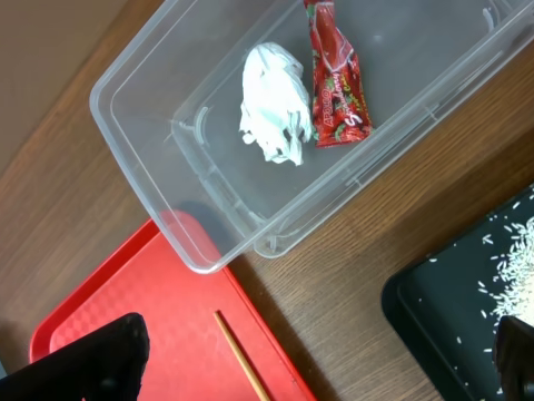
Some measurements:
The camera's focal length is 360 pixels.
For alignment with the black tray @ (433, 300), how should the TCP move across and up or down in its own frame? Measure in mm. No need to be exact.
95 mm to the right, 133 mm down
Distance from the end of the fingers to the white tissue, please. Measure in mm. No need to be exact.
259 mm
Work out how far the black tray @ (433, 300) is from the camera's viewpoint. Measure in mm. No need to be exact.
305 mm
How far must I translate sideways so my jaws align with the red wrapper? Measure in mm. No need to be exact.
17 mm to the right
